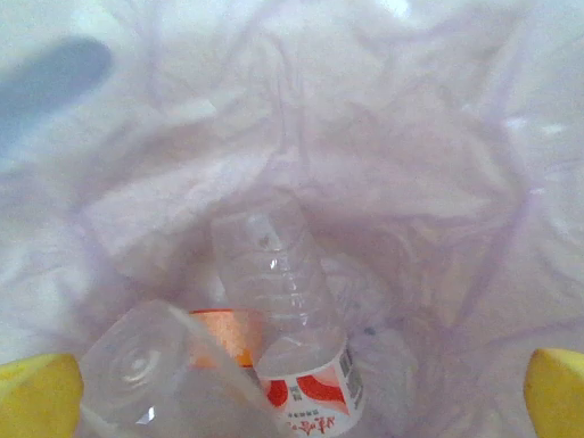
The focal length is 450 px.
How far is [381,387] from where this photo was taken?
37.1 centimetres

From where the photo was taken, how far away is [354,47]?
0.187 meters

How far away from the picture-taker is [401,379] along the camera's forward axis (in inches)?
14.70

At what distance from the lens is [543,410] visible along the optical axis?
0.292ft

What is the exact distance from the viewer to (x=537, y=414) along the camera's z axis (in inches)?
3.60

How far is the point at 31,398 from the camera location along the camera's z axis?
0.258 ft

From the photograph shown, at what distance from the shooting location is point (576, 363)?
3.17 inches

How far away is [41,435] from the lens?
0.269ft

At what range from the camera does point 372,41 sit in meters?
0.184
